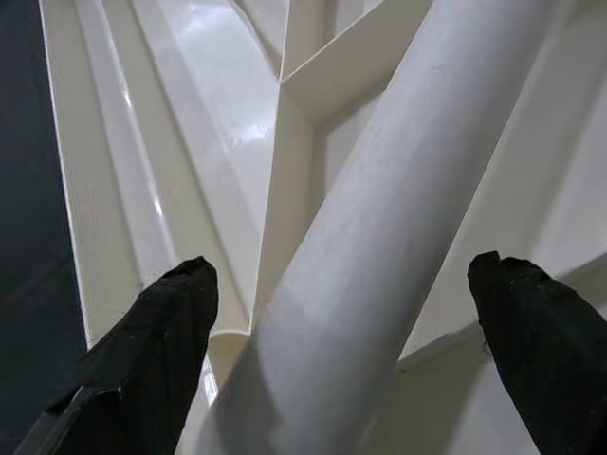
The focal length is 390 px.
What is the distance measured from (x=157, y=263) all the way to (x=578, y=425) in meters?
0.21

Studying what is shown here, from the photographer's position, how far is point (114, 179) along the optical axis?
25.7 cm

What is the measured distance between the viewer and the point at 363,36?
17.2cm

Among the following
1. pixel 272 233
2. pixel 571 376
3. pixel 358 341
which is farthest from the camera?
pixel 272 233

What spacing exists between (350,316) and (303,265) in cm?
1.7

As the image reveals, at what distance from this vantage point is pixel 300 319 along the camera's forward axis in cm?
8.9

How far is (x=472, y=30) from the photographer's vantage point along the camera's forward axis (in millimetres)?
110

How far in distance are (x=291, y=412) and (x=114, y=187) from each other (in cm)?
22.1

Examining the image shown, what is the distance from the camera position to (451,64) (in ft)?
0.35

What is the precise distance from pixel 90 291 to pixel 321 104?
14.9cm

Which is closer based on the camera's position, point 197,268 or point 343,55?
point 197,268

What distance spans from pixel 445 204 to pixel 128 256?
0.19m

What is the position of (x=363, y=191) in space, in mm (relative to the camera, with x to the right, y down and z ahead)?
(15, -8, 97)

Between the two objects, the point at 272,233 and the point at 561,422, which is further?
the point at 272,233

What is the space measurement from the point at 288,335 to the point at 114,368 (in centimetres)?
3.8

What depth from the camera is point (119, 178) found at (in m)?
0.26

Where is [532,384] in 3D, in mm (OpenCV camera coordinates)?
(45, 32, 75)

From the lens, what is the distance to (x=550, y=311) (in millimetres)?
70

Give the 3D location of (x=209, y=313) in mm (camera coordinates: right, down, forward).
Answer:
(-24, 23, 96)

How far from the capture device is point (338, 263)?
91 mm

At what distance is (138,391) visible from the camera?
2.45 inches

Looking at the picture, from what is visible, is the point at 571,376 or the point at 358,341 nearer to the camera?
the point at 571,376

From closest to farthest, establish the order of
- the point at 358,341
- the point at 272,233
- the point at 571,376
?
the point at 571,376, the point at 358,341, the point at 272,233
